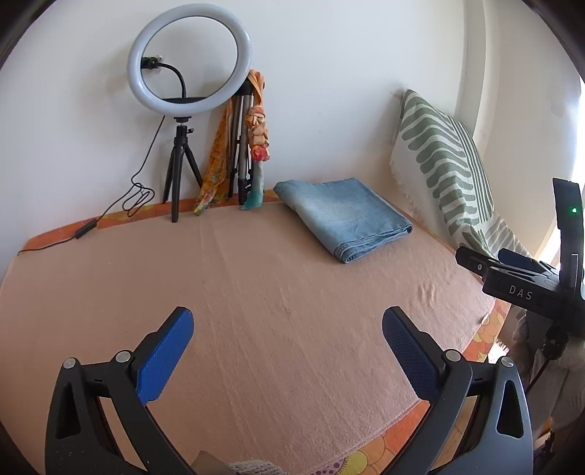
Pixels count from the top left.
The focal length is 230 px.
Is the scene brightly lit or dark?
The scene is brightly lit.
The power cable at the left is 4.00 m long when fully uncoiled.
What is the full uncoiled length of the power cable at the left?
4.00 m
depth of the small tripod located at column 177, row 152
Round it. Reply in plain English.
The range from the camera to the small tripod located at column 177, row 152 is 35 centimeters.
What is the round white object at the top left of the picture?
A ring light
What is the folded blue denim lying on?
It is lying on the plain brownish cloth.
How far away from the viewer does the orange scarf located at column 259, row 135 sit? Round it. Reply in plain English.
The z-distance from the camera to the orange scarf located at column 259, row 135 is 40 centimeters.
